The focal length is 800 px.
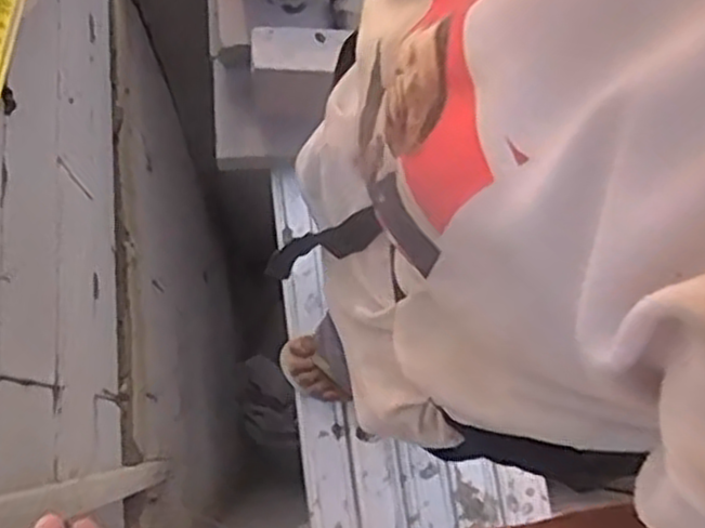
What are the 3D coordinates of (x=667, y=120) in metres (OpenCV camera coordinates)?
(0.064, -0.030, 0.170)

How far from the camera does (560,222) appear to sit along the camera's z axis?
21.0 centimetres

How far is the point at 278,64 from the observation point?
1.201 meters

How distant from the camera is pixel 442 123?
25.7 centimetres

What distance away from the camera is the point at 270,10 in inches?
52.67

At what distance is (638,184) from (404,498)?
1209 millimetres

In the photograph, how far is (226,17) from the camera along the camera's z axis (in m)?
1.336

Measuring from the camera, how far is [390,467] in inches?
52.79

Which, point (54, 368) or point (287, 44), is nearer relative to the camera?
point (54, 368)

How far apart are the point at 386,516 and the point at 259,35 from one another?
78.0 centimetres

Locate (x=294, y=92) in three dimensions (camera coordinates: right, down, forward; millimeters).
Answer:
(-103, -302, 1386)

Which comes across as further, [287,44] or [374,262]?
[287,44]

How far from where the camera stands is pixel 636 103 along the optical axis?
0.176 meters

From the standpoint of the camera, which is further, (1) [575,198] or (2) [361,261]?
(2) [361,261]

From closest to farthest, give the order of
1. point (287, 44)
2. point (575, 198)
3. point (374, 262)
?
point (575, 198) < point (374, 262) < point (287, 44)

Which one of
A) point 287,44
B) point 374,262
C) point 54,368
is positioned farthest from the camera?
point 287,44

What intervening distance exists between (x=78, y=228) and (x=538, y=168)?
100.8cm

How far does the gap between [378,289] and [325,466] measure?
0.888 m

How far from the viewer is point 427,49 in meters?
0.269

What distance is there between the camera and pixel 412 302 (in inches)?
17.16

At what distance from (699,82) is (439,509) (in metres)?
1.238

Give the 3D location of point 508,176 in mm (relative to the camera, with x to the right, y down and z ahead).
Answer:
(43, -24, 226)

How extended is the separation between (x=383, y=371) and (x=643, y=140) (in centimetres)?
35.5
